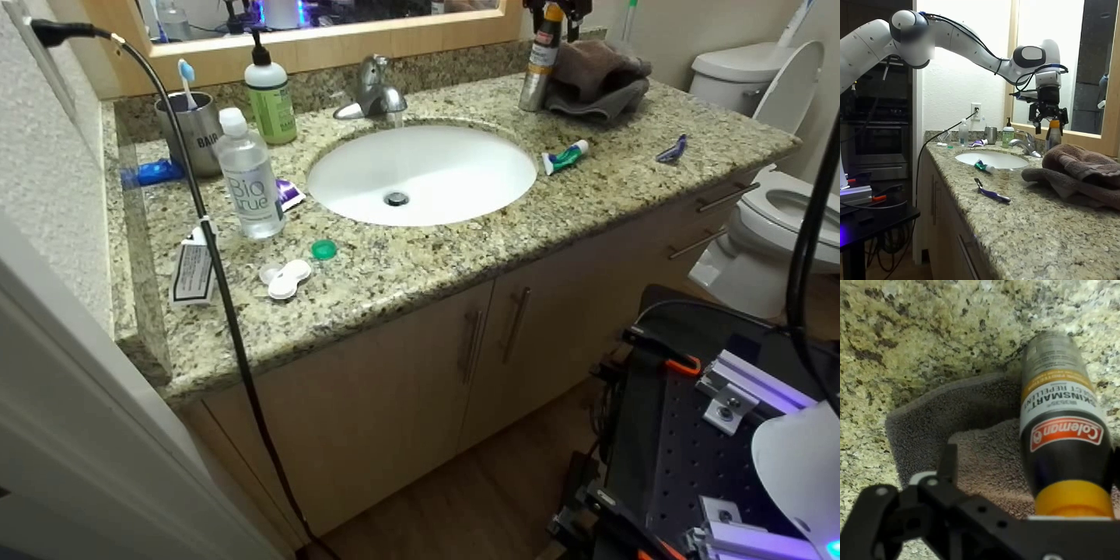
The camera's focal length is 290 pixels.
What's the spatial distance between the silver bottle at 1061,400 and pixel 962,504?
Approx. 10.0 cm
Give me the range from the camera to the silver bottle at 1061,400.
Approx. 16.8 cm
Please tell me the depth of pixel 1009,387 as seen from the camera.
Approx. 26.7 cm
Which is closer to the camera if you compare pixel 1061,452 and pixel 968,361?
Pixel 1061,452
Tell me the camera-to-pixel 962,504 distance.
Approx. 9.4 cm
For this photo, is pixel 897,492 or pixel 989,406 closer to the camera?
Pixel 897,492
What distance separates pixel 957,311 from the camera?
Approx. 25.7 cm
